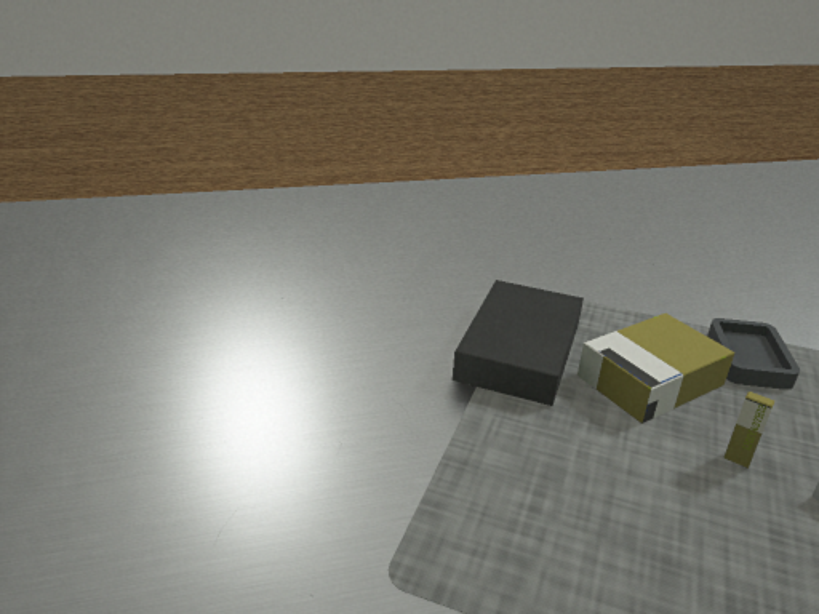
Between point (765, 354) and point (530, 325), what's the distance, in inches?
Approximately 7.6 inches
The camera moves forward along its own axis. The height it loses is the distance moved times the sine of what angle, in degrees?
Approximately 31°
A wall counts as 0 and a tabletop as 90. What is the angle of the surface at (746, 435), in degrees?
Approximately 0°
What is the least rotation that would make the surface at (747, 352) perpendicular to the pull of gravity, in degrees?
Approximately 0°
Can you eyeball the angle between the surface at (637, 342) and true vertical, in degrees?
Approximately 90°
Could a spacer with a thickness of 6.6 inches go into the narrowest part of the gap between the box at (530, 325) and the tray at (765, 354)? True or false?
False
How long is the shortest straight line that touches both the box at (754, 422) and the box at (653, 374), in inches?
Approximately 1.9 inches
